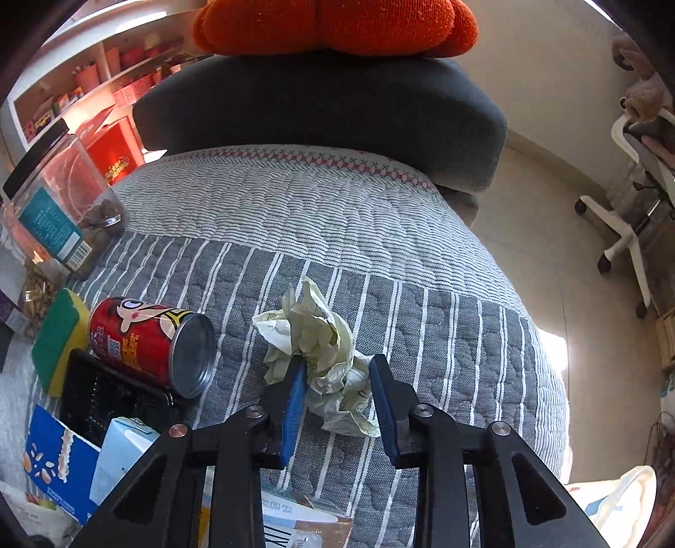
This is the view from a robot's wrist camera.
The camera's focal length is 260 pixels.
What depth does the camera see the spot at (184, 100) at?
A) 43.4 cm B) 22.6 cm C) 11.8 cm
B
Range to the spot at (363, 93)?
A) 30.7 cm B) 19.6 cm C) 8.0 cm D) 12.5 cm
B
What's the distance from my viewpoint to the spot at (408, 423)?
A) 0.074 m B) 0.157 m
A
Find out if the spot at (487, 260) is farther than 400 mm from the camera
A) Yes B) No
B
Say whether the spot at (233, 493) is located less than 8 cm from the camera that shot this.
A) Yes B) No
A
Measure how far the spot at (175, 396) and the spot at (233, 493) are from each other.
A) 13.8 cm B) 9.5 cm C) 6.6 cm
B
